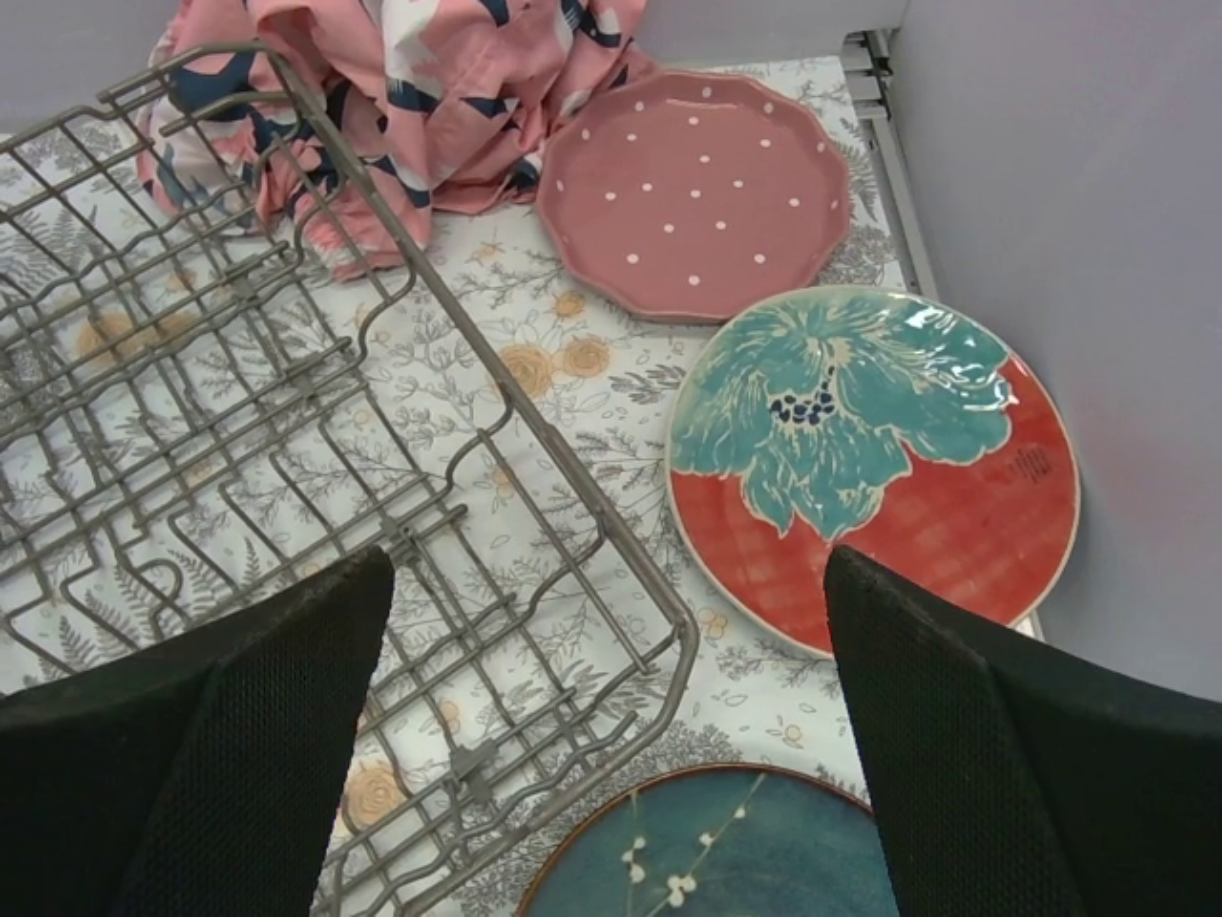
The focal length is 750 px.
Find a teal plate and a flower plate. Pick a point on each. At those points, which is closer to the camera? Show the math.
Teal plate: at (716, 851), depth ≈ 34.3 cm
Flower plate: at (869, 459), depth ≈ 41.2 cm
Depths: 34.3 < 41.2
Closer: teal plate
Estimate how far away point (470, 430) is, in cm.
43.6
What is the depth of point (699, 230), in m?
0.471
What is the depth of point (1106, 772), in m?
0.063
